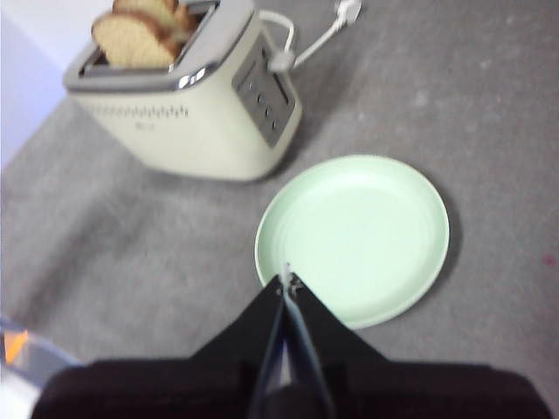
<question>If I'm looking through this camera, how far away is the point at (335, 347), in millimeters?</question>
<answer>85 millimeters</answer>
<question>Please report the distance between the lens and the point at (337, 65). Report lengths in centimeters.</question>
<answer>58.6 centimeters</answer>
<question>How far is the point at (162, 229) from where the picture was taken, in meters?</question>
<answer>0.532 meters</answer>
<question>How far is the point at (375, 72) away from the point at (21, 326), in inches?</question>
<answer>23.2 inches</answer>
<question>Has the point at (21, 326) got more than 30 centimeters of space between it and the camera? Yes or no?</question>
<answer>yes</answer>
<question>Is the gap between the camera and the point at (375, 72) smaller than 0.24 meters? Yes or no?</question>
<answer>no</answer>
